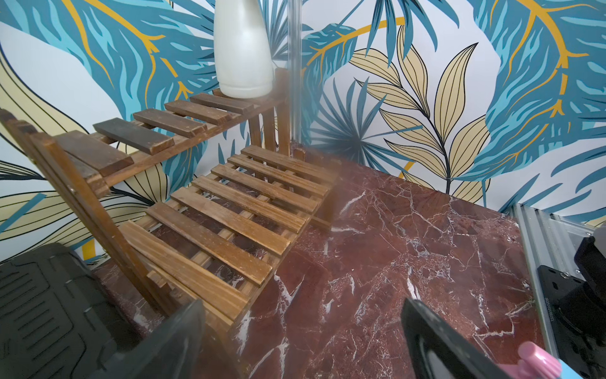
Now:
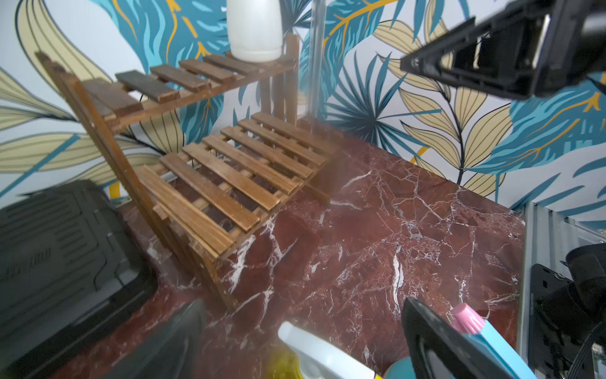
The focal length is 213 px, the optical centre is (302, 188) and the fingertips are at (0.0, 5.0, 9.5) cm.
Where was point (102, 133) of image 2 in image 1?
[83, 198]
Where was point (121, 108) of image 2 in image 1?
[108, 165]
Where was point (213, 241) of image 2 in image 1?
[223, 304]
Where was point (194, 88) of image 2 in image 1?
[189, 133]
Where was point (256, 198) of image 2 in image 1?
[264, 243]
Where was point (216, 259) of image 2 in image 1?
[230, 327]
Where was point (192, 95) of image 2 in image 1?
[187, 140]
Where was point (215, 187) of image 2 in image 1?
[215, 236]
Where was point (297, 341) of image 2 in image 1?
out of view
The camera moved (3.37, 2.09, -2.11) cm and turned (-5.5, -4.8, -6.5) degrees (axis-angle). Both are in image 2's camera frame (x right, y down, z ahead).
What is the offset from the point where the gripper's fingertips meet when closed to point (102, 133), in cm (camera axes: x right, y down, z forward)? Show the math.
In image 1: (83, 198)
Lens distortion: small, but non-square pixels can throw off triangulation
Depth by eye ≈ 19.9 cm
Right of the camera ≈ -18.9 cm
Down from the camera ≈ -4.9 cm
From the fingertips = (right, down, depth) - fingertips = (-18.9, -4.9, 19.9) - (0.0, 5.0, 9.5) = (-18.9, -9.9, 10.4) cm
Is that point where the fingertips would close? no
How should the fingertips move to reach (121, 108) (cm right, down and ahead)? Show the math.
In image 1: (108, 165)
Lens distortion: small
Without the rotation = (108, 165) rotated by (5.5, 4.8, 6.5) degrees = (140, 126)
Disparity in x = 140 - 121 = 19 px
Pixels from centre = 140 - 302 = -162 px
Depth = (focal length * move right - pixels from centre * move ahead) / disparity = (213 * 3.37 - (-162) * (-2.11)) / 19 = (717.81 - 341.82) / 19 = 375.99 / 19 = 19.8 cm
Right of the camera ≈ -16.9 cm
Down from the camera ≈ -7.0 cm
From the fingertips = (right, down, depth) - fingertips = (-16.9, -7.0, 19.8) - (0.0, 5.0, 9.5) = (-16.9, -12.0, 10.3) cm
Is that point where the fingertips would close? no
